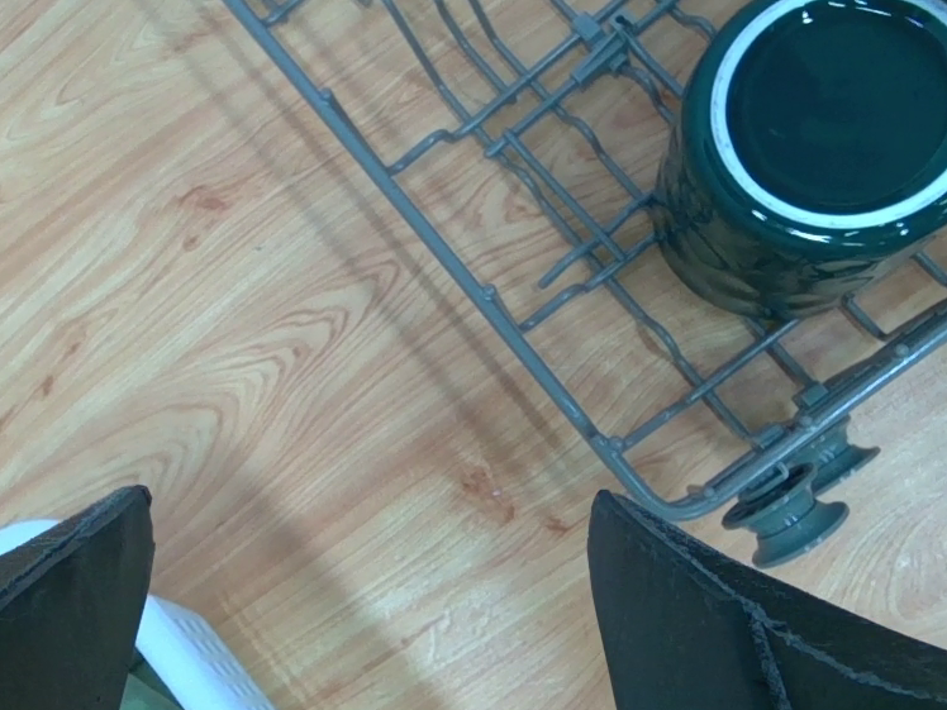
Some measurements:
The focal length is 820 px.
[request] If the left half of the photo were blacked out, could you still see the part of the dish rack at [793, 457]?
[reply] yes
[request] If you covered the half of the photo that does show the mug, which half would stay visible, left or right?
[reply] left
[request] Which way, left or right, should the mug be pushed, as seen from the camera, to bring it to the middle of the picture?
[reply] left
